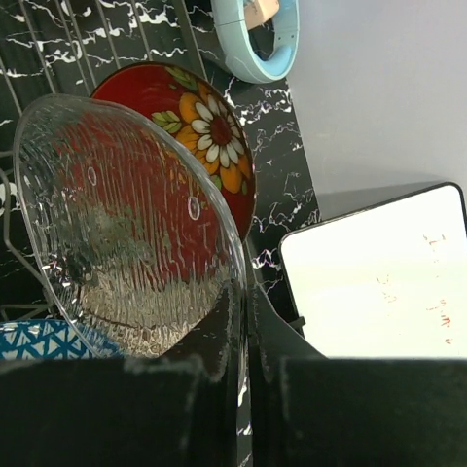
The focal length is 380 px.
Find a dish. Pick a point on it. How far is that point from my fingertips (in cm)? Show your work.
Where the fingertips would meet: at (243, 287), depth: about 14.9 cm
Dish: at (169, 94), depth: about 25.5 cm
Forward = object depth - fingertip depth = 25.5 - 14.9 = 10.6 cm
Right of the fingertips: about -5.1 cm
Down from the fingertips: about -11.5 cm
Straight-line distance = sqrt(forward^2 + right^2 + down^2) = sqrt(10.6^2 + (-5.1)^2 + (-11.5)^2) = 16.5 cm
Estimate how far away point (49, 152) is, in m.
0.179
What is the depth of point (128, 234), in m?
0.184
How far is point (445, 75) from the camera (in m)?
0.539
